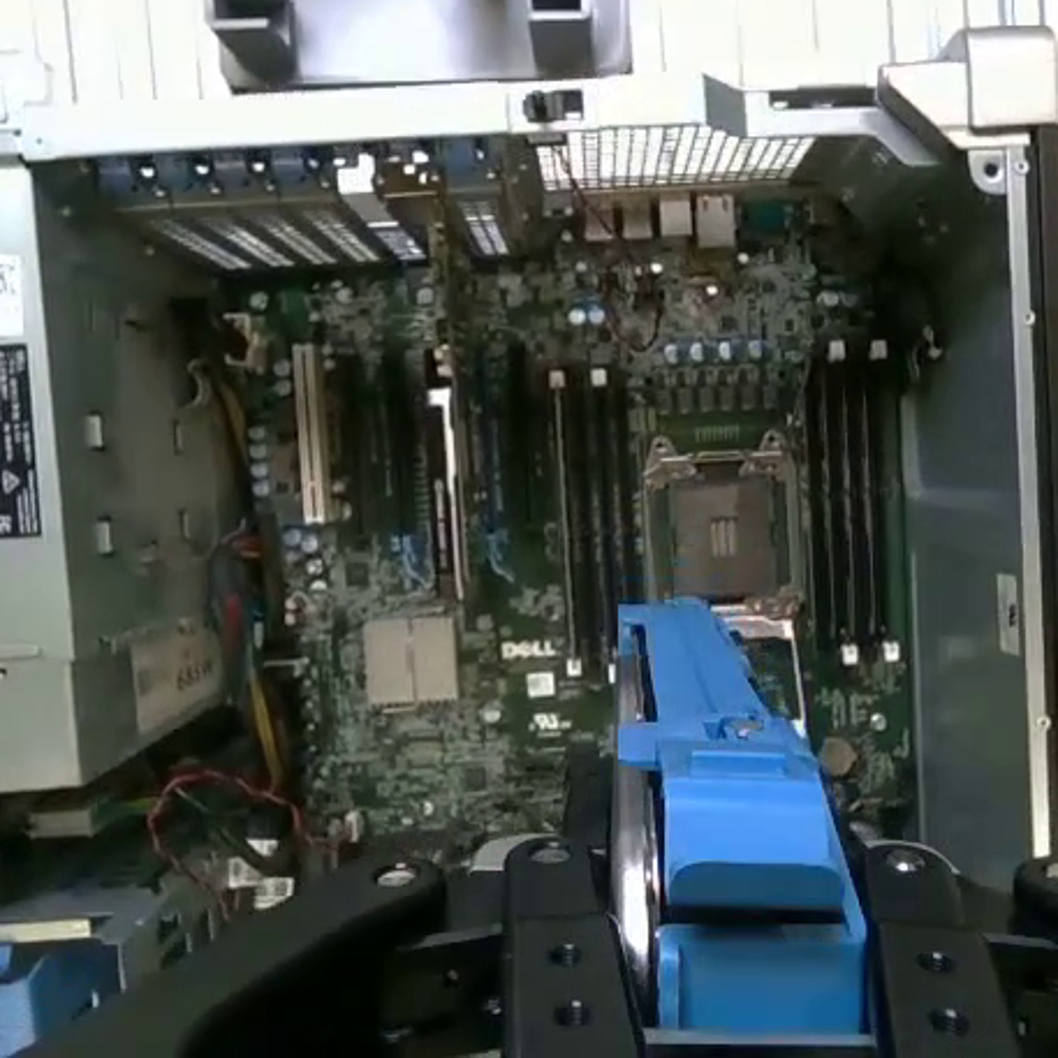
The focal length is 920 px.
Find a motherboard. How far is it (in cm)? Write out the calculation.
Pixel: (508, 450)
Opposite edges: (276, 579), (900, 508)
Size in pixels = √((900 − 276)² + (579 − 508)²) = 628 px
Physical size ≈ 31.4 cm
Distance = focal length × physical size ÷ size in pixels = 920 × 31.4 ÷ 628 = 46.0 cm
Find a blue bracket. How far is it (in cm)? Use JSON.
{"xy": [765, 922], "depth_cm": 10.1}
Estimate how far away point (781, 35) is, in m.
0.465
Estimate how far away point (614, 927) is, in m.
0.093
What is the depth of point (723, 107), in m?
0.307
